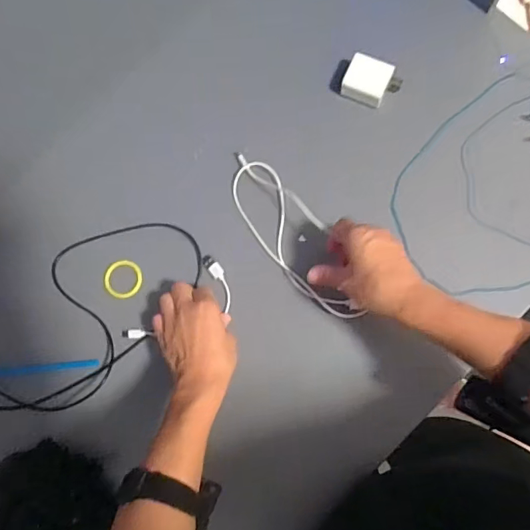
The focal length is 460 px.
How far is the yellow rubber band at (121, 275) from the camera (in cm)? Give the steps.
Opposite edges: (123, 259), (123, 300)
Actual span ≈ 4.7 cm
Span in pixels = 300 - 259 = 41 px
Depth = focal length * actual span / span in pixels = 460 * 4.7 / 41 = 52.7 cm
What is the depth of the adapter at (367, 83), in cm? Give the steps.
Opposite edges: (344, 72), (390, 89)
Actual span ≈ 5.6 cm
Span in pixels = sqrt((390 - 344)^2 + (89 - 72)^2) = 49 px
Depth = focal length * actual span / span in pixels = 460 * 5.6 / 49 = 52.6 cm
